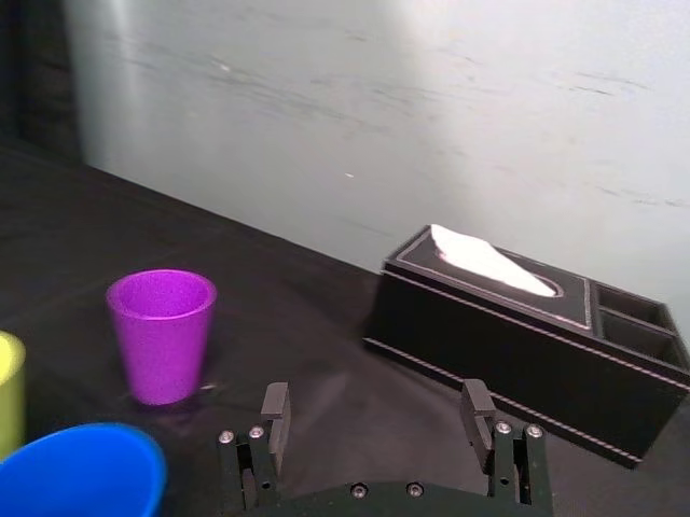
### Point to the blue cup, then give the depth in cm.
(82,475), 19 cm

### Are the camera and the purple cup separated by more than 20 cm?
yes

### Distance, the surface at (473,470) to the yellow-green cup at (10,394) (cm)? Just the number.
28

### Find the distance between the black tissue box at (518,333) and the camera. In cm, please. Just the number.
33

